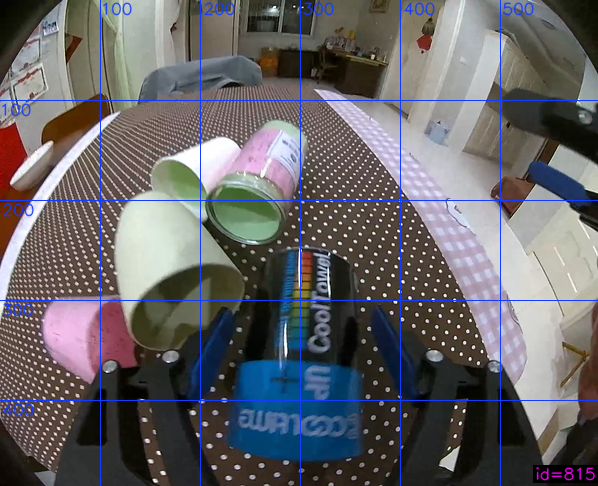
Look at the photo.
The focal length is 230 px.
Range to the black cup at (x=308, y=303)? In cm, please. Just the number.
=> 9.5
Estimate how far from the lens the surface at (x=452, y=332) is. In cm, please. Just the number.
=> 16.1
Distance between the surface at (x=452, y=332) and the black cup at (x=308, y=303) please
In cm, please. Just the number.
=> 15.4
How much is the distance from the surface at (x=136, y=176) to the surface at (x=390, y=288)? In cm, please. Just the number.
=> 33.2
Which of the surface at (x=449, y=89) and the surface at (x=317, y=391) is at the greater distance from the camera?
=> surface at (x=449, y=89)
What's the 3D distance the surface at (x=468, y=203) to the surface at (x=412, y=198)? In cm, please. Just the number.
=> 210.8
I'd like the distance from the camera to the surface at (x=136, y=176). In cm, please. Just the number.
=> 24.1
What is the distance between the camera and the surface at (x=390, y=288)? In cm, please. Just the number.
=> 18.3
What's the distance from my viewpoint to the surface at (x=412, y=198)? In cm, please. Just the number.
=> 26.6
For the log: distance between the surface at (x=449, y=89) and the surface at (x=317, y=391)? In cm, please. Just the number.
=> 356.6
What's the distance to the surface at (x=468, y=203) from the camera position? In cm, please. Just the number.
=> 173.5
